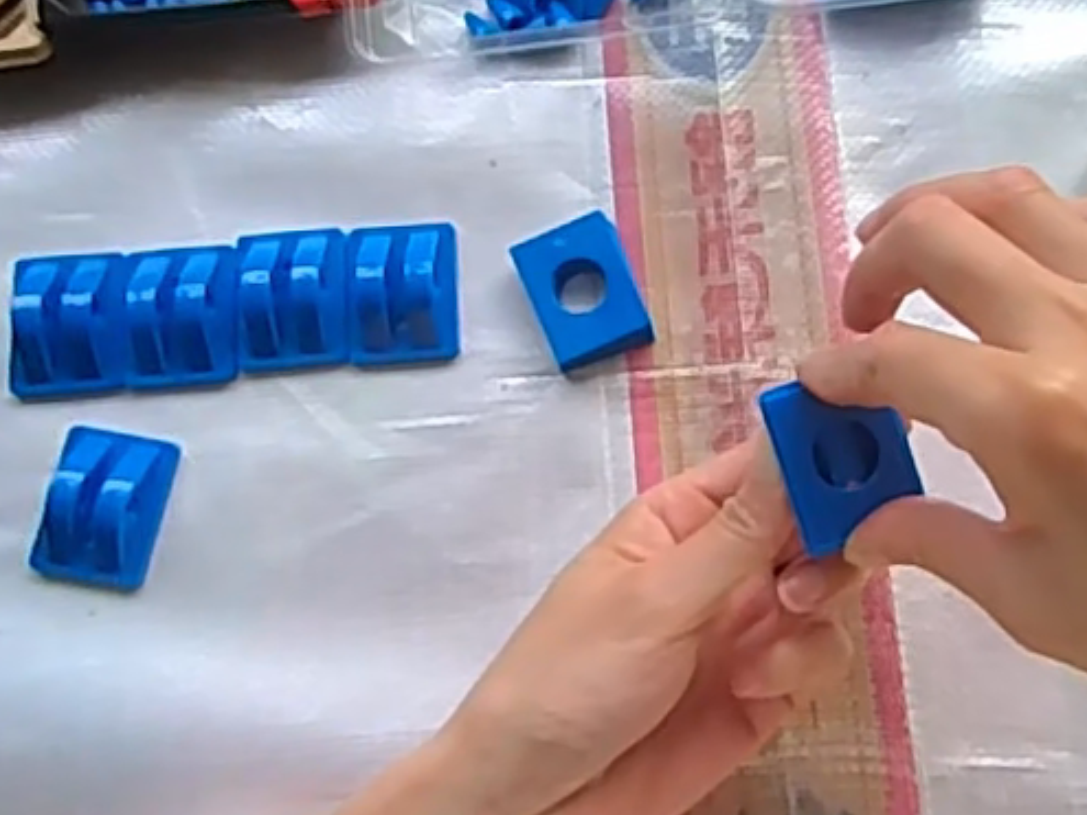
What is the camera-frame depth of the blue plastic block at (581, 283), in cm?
39.5
